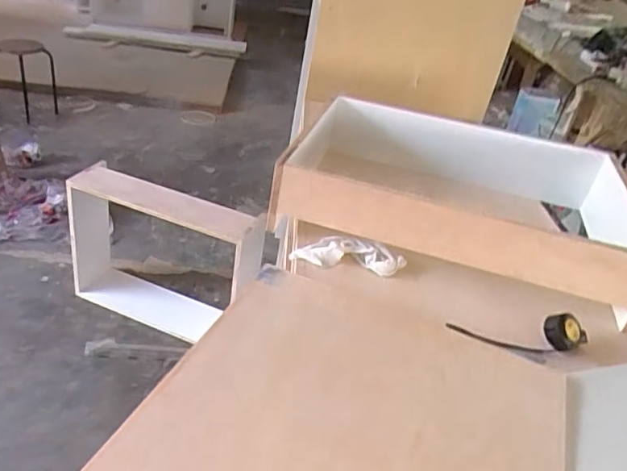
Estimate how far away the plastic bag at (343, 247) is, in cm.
102.6
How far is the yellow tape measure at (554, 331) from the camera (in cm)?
87.3
